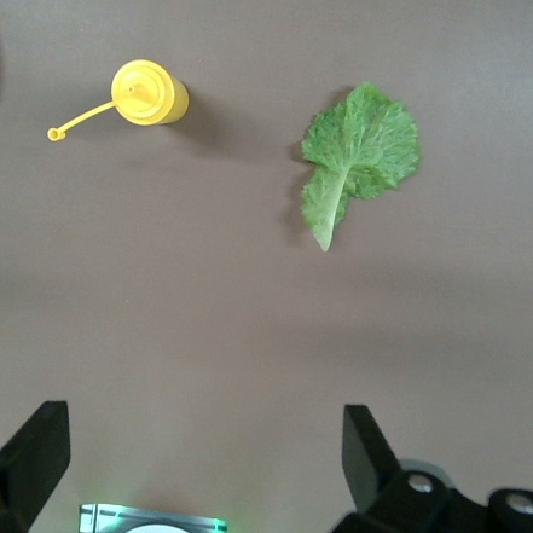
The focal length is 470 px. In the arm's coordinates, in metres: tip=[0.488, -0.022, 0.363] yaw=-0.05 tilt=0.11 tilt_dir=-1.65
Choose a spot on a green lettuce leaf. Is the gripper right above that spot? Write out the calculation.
Green lettuce leaf: at (360, 143)
Spot straight below the gripper: (229, 225)
Offset right in the image ≈ 0.138 m
Offset up in the image ≈ 0.090 m
Image right, in the arm's axes = (cos(yaw), sin(yaw)) = (cos(-0.05), sin(-0.05)) = (0.999, -0.050)
Image up, in the arm's axes = (-sin(yaw), cos(yaw)) = (0.050, 0.999)
Move = offset right × image right + offset up × image up = 0.138 × (0.999, -0.050) + 0.090 × (0.050, 0.999) = (0.142, 0.083) m
Target = tip + move = (0.488, -0.022) + (0.142, 0.083) = (0.630, 0.061) m
Distance to move = √(0.142² + 0.083²) = 0.164 m
Lined up (within 0.02 m)? 0.164 ≥ 0.02, so no
